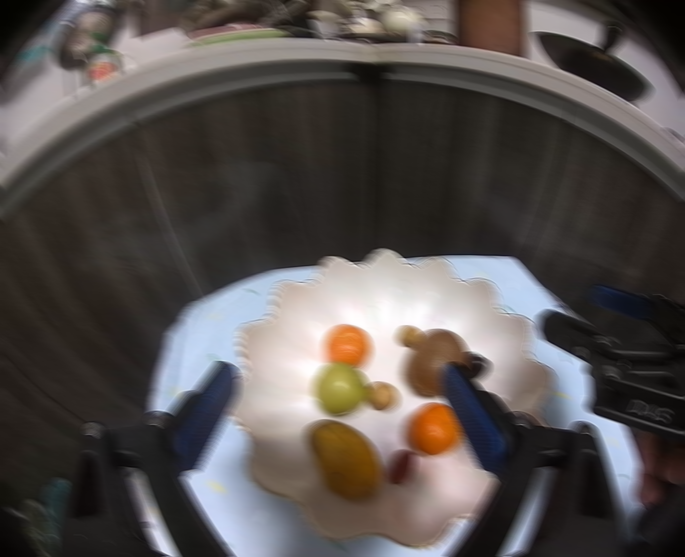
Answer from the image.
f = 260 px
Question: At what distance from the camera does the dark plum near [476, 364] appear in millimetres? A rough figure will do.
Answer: 229 mm

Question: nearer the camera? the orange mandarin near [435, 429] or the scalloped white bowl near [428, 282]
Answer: the orange mandarin

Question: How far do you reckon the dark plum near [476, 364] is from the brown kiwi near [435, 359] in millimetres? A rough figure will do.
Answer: 56 mm

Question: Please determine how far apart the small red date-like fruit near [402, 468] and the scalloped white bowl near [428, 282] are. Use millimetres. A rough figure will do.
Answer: 197 mm

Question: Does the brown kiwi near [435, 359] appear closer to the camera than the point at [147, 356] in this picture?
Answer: yes

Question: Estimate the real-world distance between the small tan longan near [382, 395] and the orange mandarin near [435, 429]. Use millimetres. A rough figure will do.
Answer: 57 mm

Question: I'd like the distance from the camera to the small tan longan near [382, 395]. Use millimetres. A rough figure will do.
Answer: 217 mm

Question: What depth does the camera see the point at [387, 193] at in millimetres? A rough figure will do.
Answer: 564 mm

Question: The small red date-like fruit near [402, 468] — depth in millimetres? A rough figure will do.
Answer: 176 mm

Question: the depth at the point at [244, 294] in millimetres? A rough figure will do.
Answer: 346 mm

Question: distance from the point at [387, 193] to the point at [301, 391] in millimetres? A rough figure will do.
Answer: 478 mm

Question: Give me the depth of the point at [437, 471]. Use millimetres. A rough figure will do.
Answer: 180 mm

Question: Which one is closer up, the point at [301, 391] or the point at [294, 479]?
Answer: the point at [294, 479]

